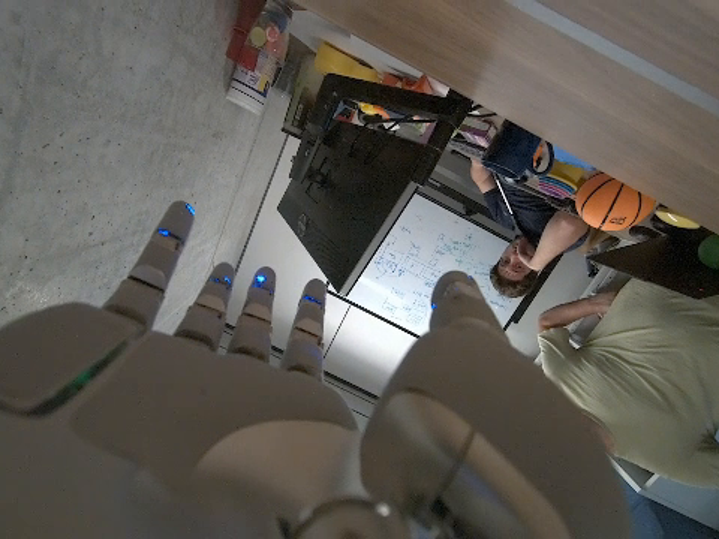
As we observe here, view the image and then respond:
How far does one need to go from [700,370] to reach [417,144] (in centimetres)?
113.3

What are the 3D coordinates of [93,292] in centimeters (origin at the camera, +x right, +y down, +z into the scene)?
(-59.0, 4.7, 65.6)

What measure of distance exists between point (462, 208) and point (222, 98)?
1518 millimetres

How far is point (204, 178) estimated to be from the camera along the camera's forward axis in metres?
1.032

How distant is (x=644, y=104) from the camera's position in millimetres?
367

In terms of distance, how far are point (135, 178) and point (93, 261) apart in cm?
18.1

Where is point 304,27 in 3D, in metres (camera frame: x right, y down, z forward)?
(-0.131, -0.517, 0.770)

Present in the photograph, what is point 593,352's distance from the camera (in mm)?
1372

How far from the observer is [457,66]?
1.530ft

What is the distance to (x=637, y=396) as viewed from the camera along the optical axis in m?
1.244

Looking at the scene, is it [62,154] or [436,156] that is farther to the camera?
[436,156]

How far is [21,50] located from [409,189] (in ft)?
2.134

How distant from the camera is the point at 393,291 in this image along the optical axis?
2.164 m

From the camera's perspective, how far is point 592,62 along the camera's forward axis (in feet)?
1.114

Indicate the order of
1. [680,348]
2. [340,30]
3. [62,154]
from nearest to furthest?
1. [62,154]
2. [340,30]
3. [680,348]

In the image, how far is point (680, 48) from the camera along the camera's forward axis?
282 mm

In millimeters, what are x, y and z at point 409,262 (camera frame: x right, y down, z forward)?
(293, -37, 2120)

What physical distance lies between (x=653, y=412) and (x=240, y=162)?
1677mm

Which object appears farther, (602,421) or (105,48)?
(602,421)

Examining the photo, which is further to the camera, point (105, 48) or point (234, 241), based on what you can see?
point (234, 241)

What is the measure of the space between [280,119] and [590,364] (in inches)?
67.90

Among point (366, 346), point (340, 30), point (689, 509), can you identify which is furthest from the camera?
point (366, 346)

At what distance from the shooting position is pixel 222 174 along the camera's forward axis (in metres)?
1.196
